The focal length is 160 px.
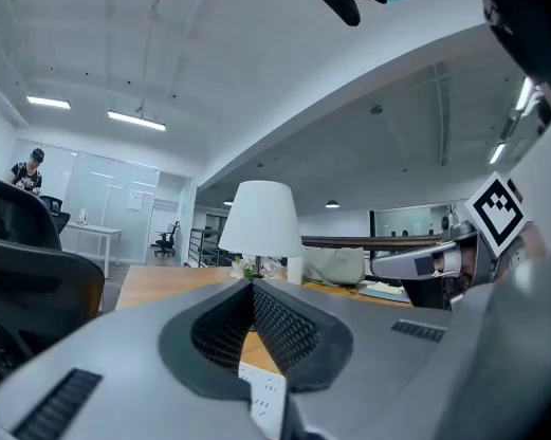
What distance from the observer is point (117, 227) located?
8.552 ft

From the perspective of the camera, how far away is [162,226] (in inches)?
175.46

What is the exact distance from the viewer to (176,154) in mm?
3499

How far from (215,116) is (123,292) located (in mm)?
3962

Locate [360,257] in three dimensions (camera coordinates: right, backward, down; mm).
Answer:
(402, -729, 183)

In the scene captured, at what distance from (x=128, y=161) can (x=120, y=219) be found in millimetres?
1422

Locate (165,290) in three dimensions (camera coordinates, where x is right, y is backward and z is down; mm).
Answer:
(-383, -478, 265)

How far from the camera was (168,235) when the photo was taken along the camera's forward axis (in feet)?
15.22

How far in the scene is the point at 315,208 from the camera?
6290mm

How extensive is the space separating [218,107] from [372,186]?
5.10m

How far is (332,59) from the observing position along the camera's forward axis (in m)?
1.08

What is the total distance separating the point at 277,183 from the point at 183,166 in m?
4.30

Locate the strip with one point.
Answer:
(262, 396)

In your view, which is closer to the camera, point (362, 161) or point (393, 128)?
point (393, 128)

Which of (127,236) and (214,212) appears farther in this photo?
(214,212)

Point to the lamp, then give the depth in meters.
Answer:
[260, 221], 0.335 meters

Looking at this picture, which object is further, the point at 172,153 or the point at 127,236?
the point at 172,153

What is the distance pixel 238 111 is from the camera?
2662 mm

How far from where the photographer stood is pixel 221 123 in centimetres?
325.6
